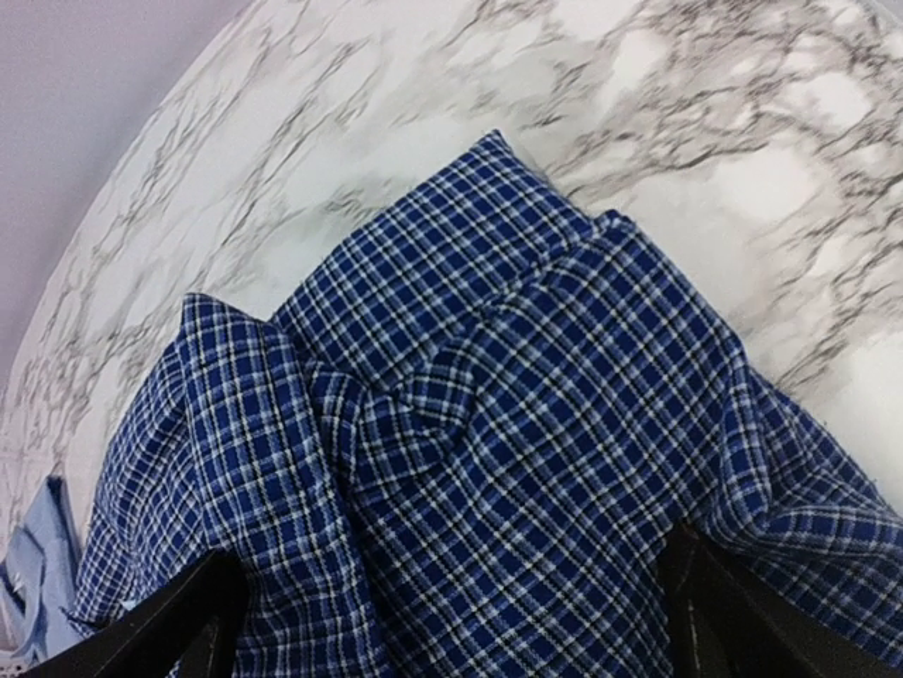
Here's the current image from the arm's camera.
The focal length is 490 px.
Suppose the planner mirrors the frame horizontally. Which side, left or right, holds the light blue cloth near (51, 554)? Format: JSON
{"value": "right"}

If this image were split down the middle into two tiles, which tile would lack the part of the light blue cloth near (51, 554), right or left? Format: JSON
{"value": "right"}

